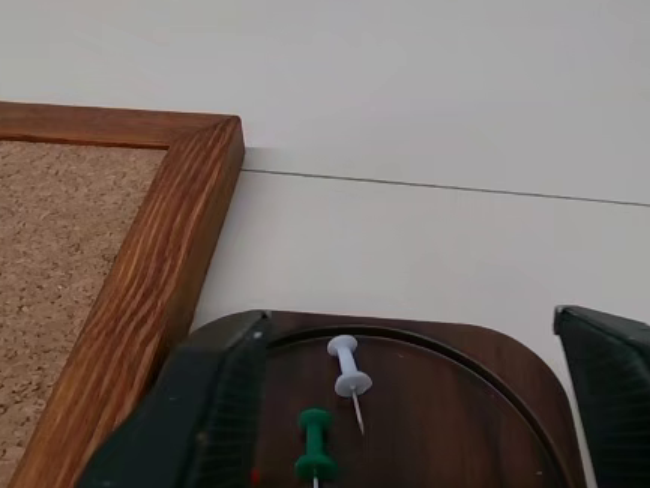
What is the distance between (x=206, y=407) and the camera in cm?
6.7

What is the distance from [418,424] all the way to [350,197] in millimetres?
86

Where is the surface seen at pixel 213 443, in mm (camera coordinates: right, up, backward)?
(-13, -23, -66)

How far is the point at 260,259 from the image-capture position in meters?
0.17

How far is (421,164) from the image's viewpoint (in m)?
0.21

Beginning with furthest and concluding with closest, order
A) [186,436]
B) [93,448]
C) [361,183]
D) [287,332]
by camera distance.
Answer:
1. [361,183]
2. [287,332]
3. [93,448]
4. [186,436]

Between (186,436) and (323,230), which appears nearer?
(186,436)

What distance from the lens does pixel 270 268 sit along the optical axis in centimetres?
16.8

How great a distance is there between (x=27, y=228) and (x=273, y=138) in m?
0.09

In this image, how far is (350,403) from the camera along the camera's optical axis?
13.1 cm

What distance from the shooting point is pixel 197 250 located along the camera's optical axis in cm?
15.7

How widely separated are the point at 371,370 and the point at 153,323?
5.1 centimetres

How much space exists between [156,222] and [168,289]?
0.03 meters

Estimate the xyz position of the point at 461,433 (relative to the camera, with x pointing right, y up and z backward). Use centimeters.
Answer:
(2.9, -4.1, -12.5)

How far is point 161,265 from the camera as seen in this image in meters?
0.15

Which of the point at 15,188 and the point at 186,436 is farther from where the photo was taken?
the point at 15,188

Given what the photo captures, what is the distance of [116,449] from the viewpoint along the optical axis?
6.3cm

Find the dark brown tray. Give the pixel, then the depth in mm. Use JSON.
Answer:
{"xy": [482, 424], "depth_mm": 126}
